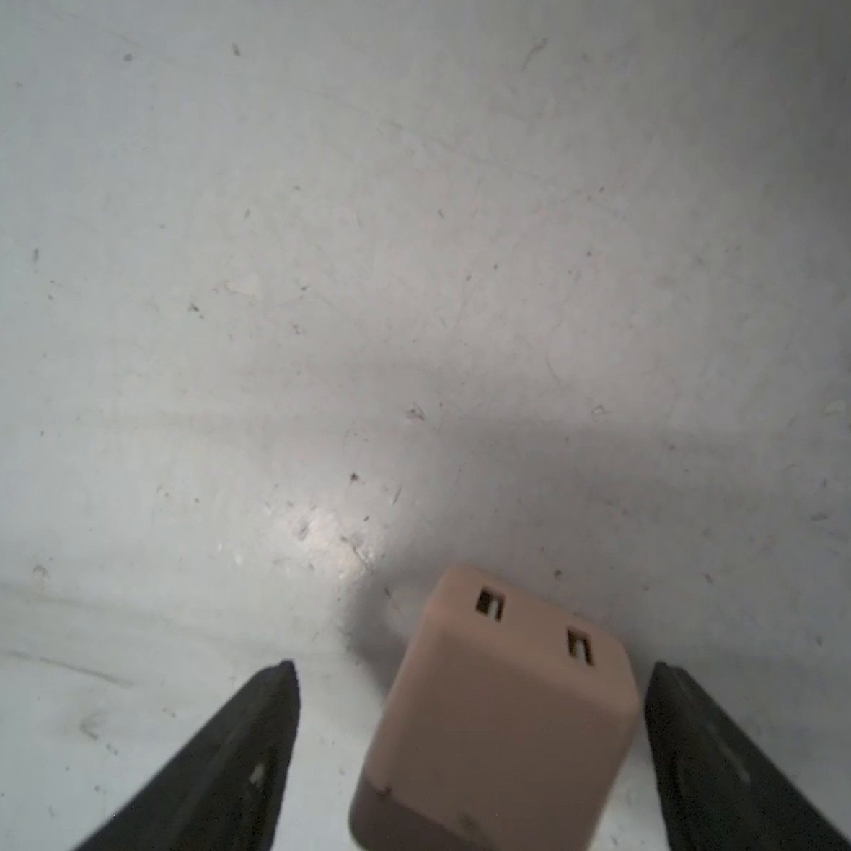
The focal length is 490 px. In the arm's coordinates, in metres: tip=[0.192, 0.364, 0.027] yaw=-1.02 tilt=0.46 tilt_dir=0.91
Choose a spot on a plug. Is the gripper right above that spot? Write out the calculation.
Plug: at (512, 711)
Spot straight below the gripper: (477, 695)
Gap right in the image ~ 0.008 m
Gap up in the image ~ 0.006 m (measured in the arm's xy plane; from this camera angle, the point appears below the landing spot)
Image right, in the arm's axes = (cos(yaw), sin(yaw)) = (cos(-1.02), sin(-1.02)) = (0.523, -0.852)
Image up, in the arm's axes = (-sin(yaw), cos(yaw)) = (0.852, 0.523)
Move = gap right * image right + gap up * image up = 0.008 * (0.523, -0.852) + 0.006 * (0.852, 0.523) = (0.009, -0.004) m
Target = tip + move = (0.192, 0.364) + (0.009, -0.004) = (0.201, 0.360) m
Length of the move = sqrt(0.009**2 + (-0.004)**2) = 0.010 m
Lined up (within 0.02 m)? 0.010 < 0.02, so yes
